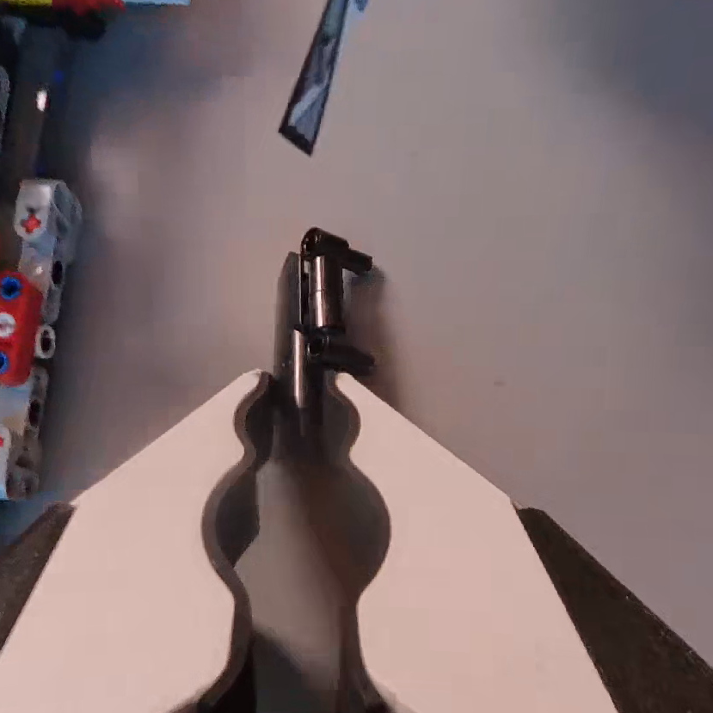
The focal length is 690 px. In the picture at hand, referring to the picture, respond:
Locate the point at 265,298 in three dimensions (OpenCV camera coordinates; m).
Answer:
(-0.022, -0.012, 0.163)

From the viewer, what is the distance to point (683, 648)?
0.075 metres

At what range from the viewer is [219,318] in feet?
0.531

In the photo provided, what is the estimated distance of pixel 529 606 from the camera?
80 mm

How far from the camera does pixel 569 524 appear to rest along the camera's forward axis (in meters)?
0.149

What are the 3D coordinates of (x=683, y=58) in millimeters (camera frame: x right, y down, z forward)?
(74, -66, 177)

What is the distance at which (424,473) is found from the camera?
10.2 cm

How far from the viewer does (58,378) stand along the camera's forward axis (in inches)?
6.24

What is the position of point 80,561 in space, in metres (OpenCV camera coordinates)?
(-0.035, 0.026, 0.081)

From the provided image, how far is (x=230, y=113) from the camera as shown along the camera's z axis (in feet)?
0.575

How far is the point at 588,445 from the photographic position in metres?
0.153

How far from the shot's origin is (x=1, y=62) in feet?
0.528
